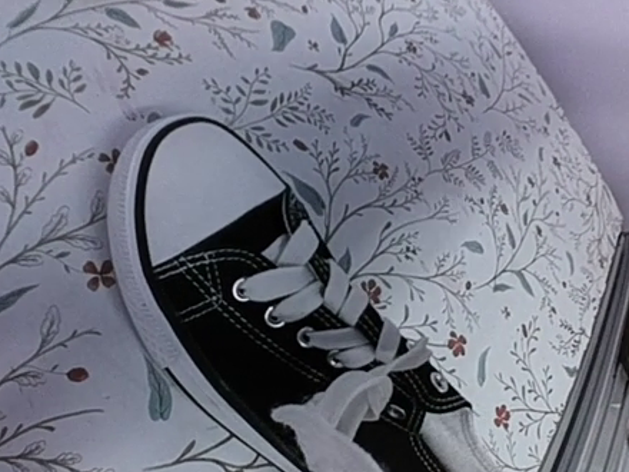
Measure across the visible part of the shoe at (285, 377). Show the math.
Physical size ≈ 7.4 cm
Endpoints: (228, 427), (369, 306)
Size in the image = √((369 - 228)² + (427 - 306)²) = 186 px
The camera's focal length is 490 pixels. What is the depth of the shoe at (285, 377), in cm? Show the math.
Depth = focal length · physical size / size in the image = 490 · 7.4 / 186 = 19.5 cm
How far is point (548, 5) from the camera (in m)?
0.60
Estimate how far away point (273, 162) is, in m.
0.26
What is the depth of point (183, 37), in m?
0.25
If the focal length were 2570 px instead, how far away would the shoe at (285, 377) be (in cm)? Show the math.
Depth = focal length · physical size / size in the image = 2570 · 7.4 / 186 = 102.2 cm
